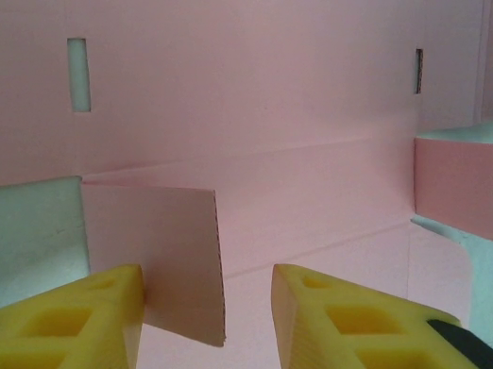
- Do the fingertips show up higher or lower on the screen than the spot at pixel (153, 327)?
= higher
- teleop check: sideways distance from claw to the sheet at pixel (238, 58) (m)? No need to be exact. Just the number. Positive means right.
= 0.01
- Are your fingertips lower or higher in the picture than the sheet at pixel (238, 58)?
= lower
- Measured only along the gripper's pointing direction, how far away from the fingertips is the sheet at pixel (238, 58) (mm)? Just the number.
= 57
